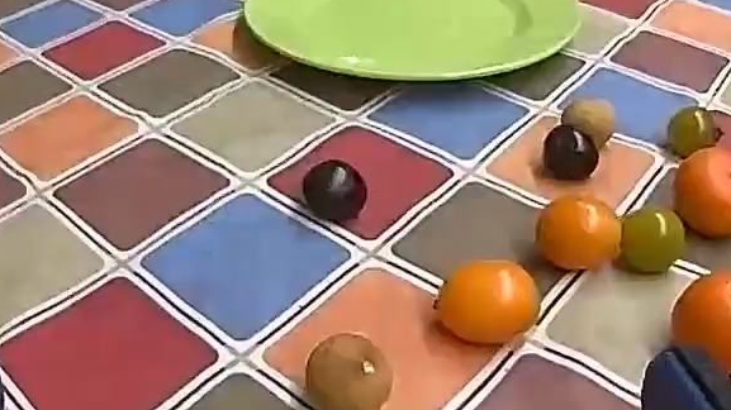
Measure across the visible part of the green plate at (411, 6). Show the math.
Actual span ≈ 21.9 cm
Opposite edges: (245, 12), (578, 12)
Span in the image = 578 − 245 = 333 px
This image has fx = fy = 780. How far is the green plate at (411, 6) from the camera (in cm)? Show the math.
Distance = focal length × actual span ÷ span in the image = 780 × 21.9 ÷ 333 = 51.3 cm
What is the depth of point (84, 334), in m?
0.291
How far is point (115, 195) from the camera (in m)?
0.371
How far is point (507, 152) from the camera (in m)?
0.388
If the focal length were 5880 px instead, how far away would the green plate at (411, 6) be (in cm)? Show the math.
Distance = focal length × actual span ÷ span in the image = 5880 × 21.9 ÷ 333 = 386.7 cm
